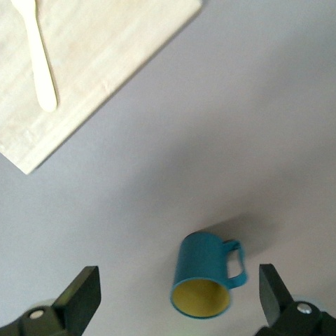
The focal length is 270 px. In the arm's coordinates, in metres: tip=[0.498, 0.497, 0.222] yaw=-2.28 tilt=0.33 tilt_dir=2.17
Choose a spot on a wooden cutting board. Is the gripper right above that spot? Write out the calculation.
Wooden cutting board: pixel (78, 70)
Going straight down, the gripper lands at: (203, 142)
Error right in the picture ≈ -0.149 m
Error up in the picture ≈ 0.096 m
Picture right, in the arm's axes = (cos(yaw), sin(yaw)) = (cos(-2.28), sin(-2.28)) = (-0.651, -0.759)
Picture up, in the arm's axes = (-sin(yaw), cos(yaw)) = (0.759, -0.651)
Move = error right × picture right + error up × picture up = -0.149 × (-0.651, -0.759) + 0.096 × (0.759, -0.651) = (0.170, 0.051) m
Goal = tip + move = (0.498, 0.497) + (0.170, 0.051) = (0.668, 0.548) m
Length of the move = √(0.170² + 0.051²) = 0.177 m
Lined up (within 0.02 m)? 0.177 ≥ 0.02, so no
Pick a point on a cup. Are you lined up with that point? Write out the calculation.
Cup: pixel (203, 276)
Going straight down, the gripper lands at: (203, 142)
Error right in the picture ≈ 0.008 m
Error up in the picture ≈ -0.137 m
Picture right, in the arm's axes = (cos(yaw), sin(yaw)) = (cos(-2.28), sin(-2.28)) = (-0.651, -0.759)
Picture up, in the arm's axes = (-sin(yaw), cos(yaw)) = (0.759, -0.651)
Move = error right × picture right + error up × picture up = 0.008 × (-0.651, -0.759) + (-0.137) × (0.759, -0.651) = (-0.109, 0.083) m
Goal = tip + move = (0.498, 0.497) + (-0.109, 0.083) = (0.389, 0.580) m
Length of the move = √((-0.109)² + 0.083²) = 0.137 m
Lined up (within 0.02 m)? 0.137 ≥ 0.02, so no
